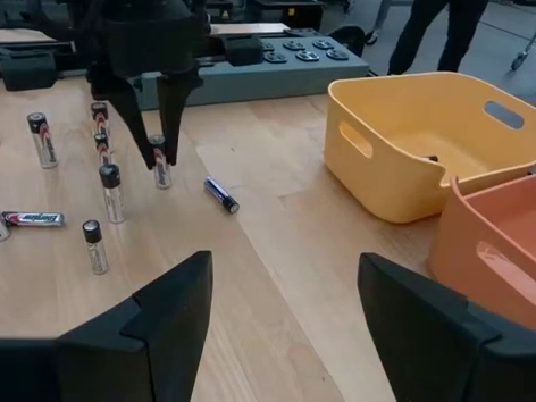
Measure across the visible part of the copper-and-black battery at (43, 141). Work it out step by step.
Real size ≈ 4.9 cm
Opposite edges: (35, 112), (50, 167)
Size in the image = √((50 - 35)² + (167 - 112)²) = 57 px
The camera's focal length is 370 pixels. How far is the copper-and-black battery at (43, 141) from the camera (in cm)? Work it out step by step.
Distance from the camera = focal length · real size / size in the image = 370 · 4.9 / 57 = 31.8 cm
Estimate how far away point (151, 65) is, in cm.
21.3
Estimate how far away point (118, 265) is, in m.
0.259
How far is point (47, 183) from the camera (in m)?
0.314
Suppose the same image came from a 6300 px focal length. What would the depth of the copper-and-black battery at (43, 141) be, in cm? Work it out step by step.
Distance from the camera = focal length · real size / size in the image = 6300 · 4.9 / 57 = 541.6 cm
